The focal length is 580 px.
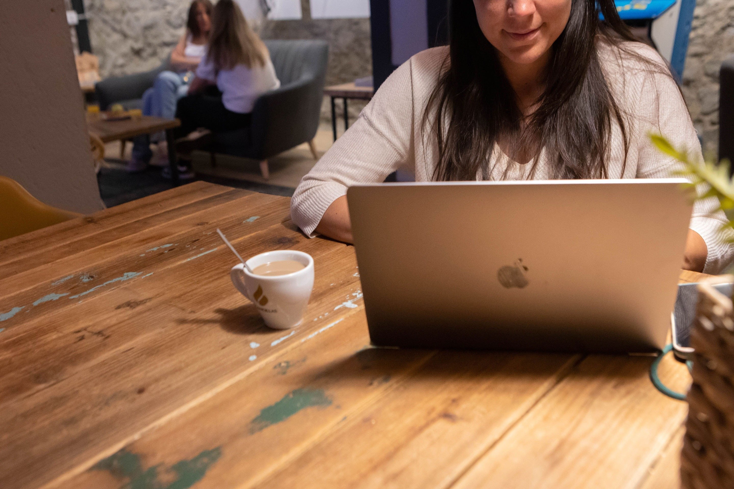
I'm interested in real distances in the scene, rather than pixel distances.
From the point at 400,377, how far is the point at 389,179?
104 inches

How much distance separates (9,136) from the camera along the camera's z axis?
207 cm

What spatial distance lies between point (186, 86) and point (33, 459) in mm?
4935

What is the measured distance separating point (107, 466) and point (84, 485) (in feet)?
0.08

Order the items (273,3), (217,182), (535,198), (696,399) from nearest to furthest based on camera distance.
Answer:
(696,399), (535,198), (217,182), (273,3)

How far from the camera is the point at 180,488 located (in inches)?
19.6

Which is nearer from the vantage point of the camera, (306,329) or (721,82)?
(306,329)

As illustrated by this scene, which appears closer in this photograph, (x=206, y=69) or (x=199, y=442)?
(x=199, y=442)

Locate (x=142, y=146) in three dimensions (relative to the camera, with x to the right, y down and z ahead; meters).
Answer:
(-1.82, -0.80, 4.74)

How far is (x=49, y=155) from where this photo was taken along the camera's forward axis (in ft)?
7.18

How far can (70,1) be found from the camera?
592cm

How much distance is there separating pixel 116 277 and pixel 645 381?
0.75 metres

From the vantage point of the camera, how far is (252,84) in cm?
420

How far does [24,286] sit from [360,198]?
64 centimetres

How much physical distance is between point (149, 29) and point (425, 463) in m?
6.63

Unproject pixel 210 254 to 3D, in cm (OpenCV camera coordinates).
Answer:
(-26, 2, 98)

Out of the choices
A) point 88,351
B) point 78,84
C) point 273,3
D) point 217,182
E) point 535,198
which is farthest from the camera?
point 273,3

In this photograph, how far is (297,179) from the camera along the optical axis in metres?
4.17

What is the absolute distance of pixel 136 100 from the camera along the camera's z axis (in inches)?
210

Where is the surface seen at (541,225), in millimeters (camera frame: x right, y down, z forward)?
(163, -18, 546)

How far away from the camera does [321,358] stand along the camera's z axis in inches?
26.5

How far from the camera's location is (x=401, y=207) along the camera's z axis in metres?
0.57

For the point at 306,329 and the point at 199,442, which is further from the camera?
the point at 306,329
